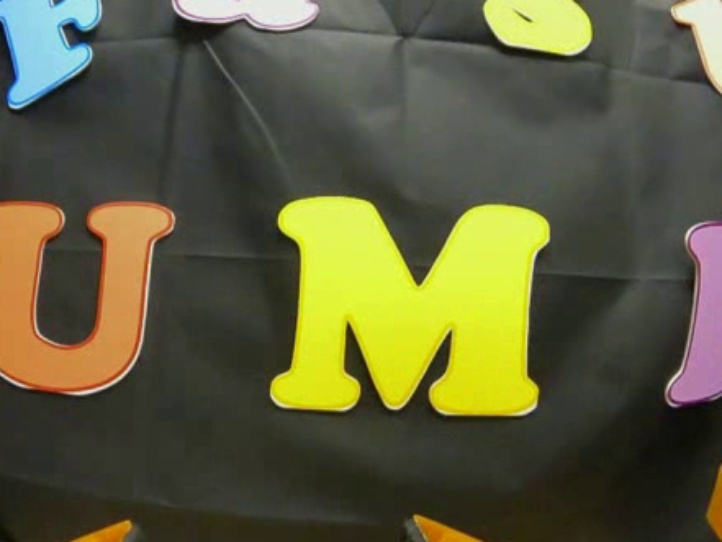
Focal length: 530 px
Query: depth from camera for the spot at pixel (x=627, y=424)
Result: 61.5 centimetres
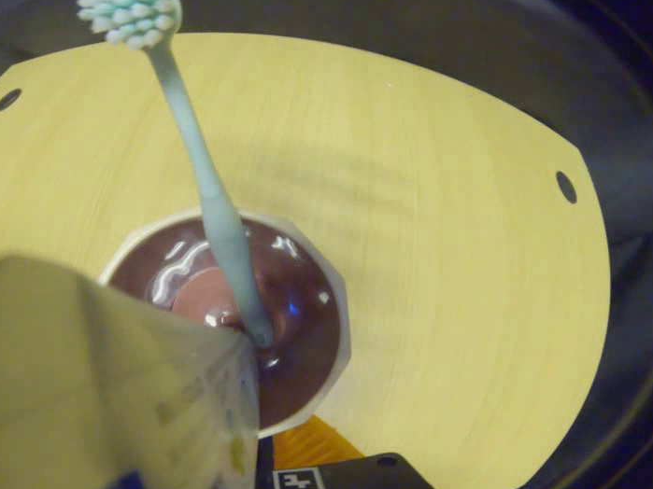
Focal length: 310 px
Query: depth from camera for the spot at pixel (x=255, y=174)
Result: 24.5 centimetres
